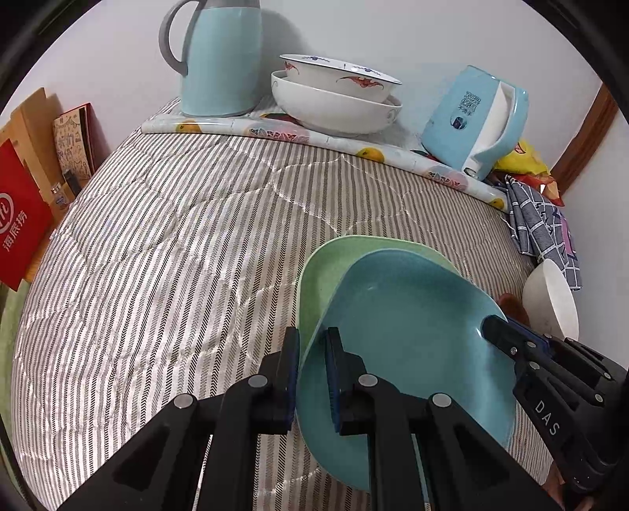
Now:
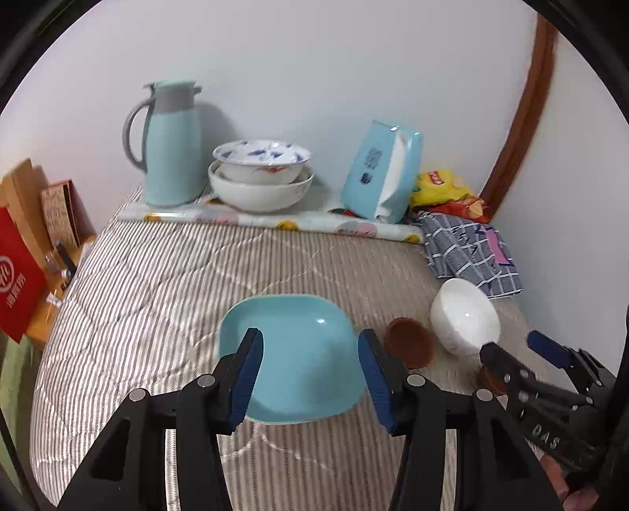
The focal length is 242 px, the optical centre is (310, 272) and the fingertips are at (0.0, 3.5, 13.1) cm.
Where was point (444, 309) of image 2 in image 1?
[548, 293]
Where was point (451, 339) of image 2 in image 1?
[546, 326]
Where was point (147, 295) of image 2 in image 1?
[170, 223]
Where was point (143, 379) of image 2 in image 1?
[155, 356]
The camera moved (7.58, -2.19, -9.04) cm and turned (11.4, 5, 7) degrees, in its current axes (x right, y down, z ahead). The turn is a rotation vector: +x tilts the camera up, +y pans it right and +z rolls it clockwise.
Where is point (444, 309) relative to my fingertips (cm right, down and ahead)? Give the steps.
Same point in image 1: (548, 293)
Lens distortion: too large to triangulate
Depth ≈ 27.3 cm
Right of the camera ≈ 17.1 cm
Down from the camera ≈ 4.6 cm
From the fingertips = (right, down, depth) - fingertips = (17.1, 4.6, 27.3) - (0.0, 3.5, 13.1) = (17.1, 1.1, 14.2) cm
Between the fingers? no
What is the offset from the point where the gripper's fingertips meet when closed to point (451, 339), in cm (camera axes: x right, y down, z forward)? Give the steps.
Same point in image 1: (546, 326)
Lens distortion: too large to triangulate
Depth ≈ 26.3 cm
Right of the camera ≈ 17.9 cm
Down from the camera ≈ 8.5 cm
From the fingertips = (right, down, depth) - fingertips = (17.9, 8.5, 26.3) - (0.0, 3.5, 13.1) = (17.9, 5.0, 13.2) cm
Between the fingers? no
